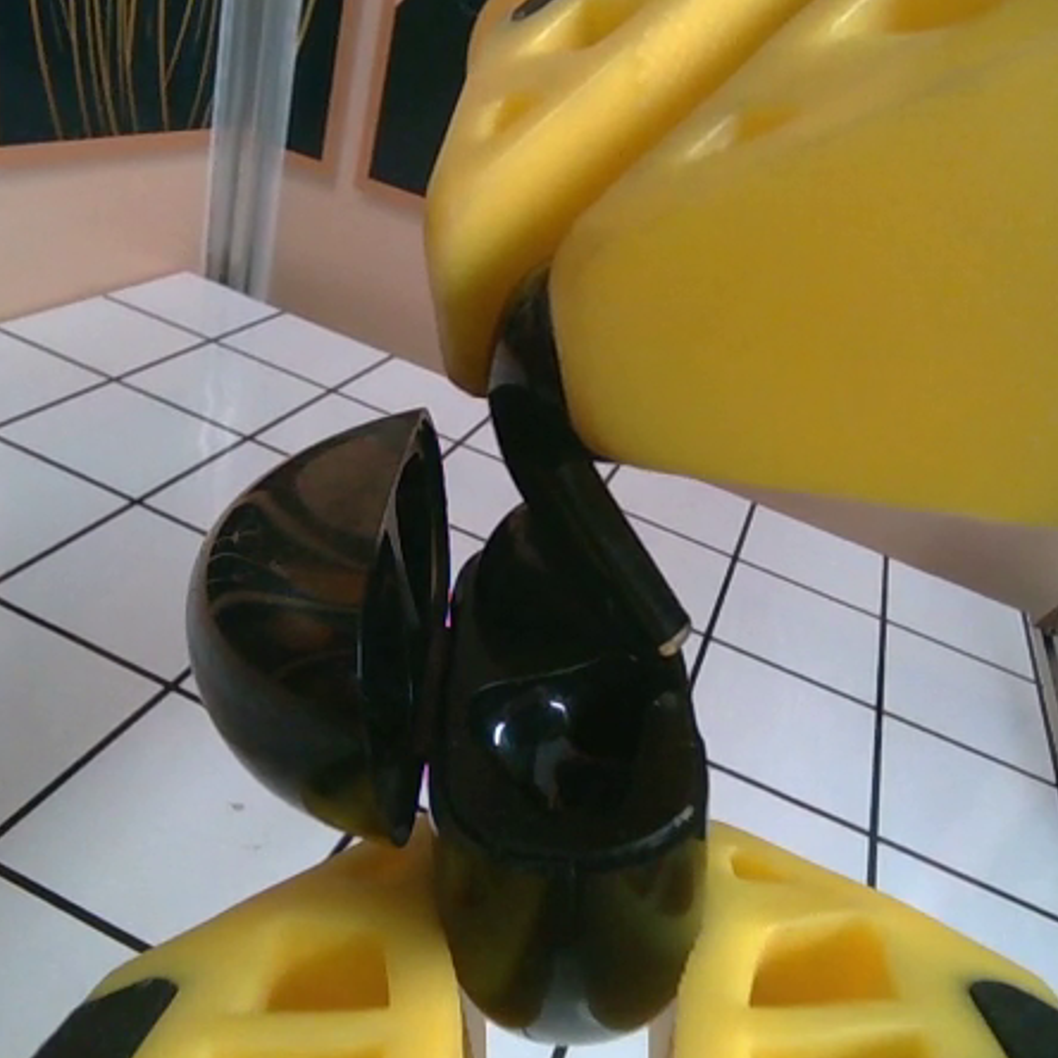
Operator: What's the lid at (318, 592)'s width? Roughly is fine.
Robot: Approximately 2 cm.
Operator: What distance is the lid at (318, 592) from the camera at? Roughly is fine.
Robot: The camera is 6 cm from the lid at (318, 592).
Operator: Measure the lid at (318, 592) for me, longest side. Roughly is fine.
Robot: close to 3 cm
